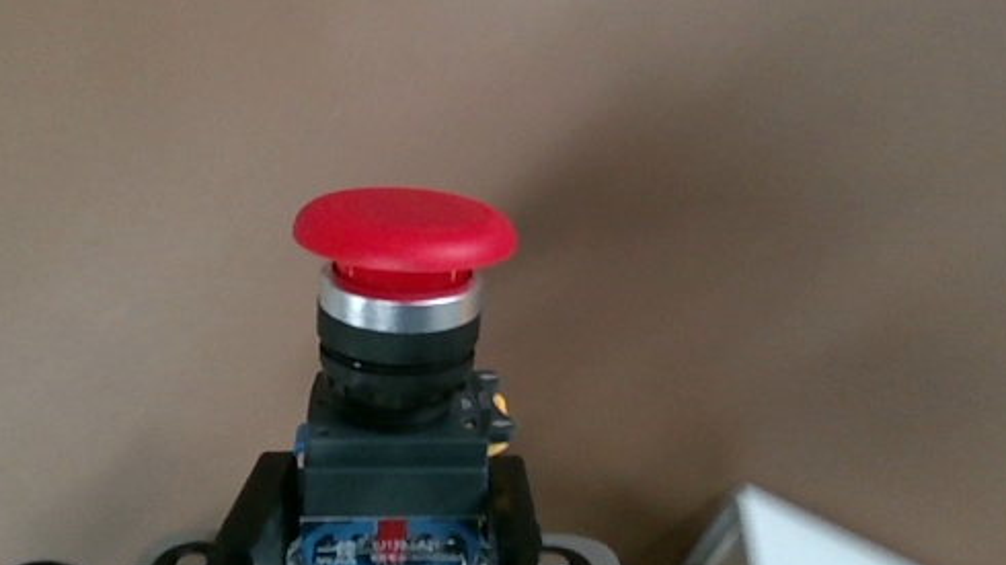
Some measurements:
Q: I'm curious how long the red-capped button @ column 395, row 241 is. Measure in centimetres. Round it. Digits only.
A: 4
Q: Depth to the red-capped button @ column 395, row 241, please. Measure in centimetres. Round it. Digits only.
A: 13
